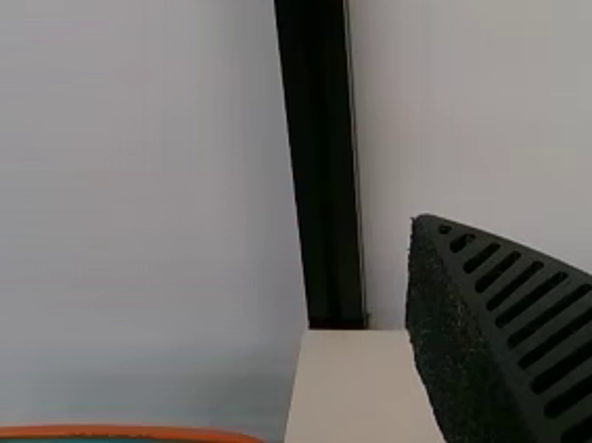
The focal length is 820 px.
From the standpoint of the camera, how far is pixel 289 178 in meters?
0.59

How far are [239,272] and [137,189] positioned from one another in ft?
0.34

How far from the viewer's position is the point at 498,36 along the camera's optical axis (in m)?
0.53

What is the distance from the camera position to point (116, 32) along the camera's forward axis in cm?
54.5

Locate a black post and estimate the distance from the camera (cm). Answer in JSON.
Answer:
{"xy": [306, 44], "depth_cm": 50.7}

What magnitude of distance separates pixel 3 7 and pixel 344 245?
28.7 centimetres

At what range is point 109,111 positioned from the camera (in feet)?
1.90

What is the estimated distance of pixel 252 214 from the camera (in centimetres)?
61.4

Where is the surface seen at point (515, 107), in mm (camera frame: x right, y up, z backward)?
(146, 76, -556)

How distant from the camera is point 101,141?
59.1cm

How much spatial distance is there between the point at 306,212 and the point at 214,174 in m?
0.08

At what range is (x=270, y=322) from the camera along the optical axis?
0.67m

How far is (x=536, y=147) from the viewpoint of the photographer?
1.869ft

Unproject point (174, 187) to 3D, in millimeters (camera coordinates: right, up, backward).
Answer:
(-91, 26, -607)

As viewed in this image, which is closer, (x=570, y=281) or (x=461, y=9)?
(x=570, y=281)

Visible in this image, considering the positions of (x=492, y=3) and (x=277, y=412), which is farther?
(x=277, y=412)

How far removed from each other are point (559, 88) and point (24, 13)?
14.25 inches
